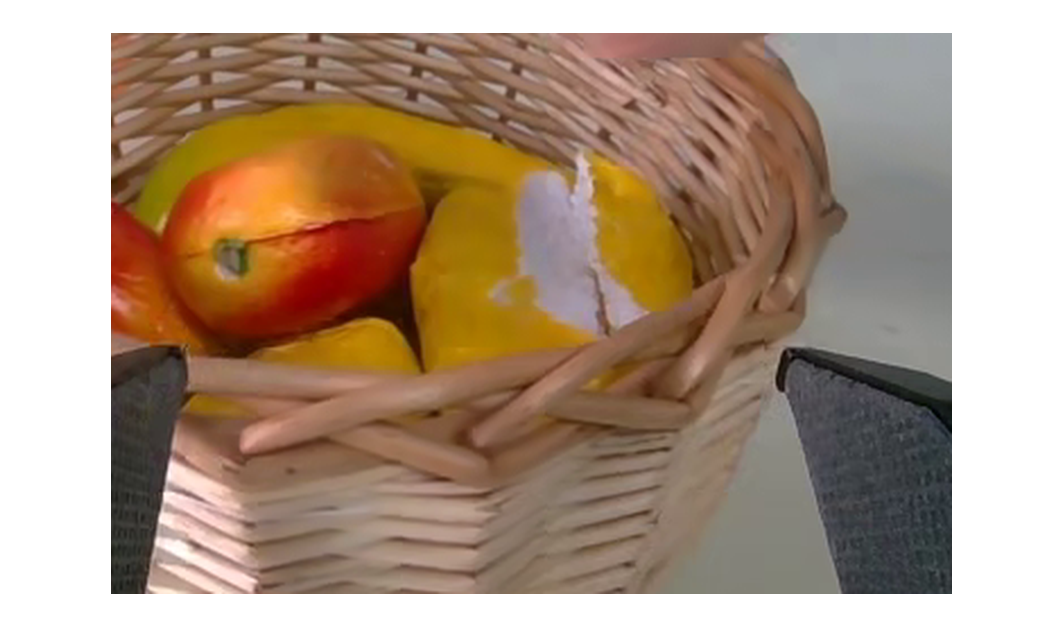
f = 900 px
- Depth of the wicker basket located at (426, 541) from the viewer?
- 0.140 m
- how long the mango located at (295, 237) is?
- 0.066 m
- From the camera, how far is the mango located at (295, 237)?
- 0.203 m
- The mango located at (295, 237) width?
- 0.044 m
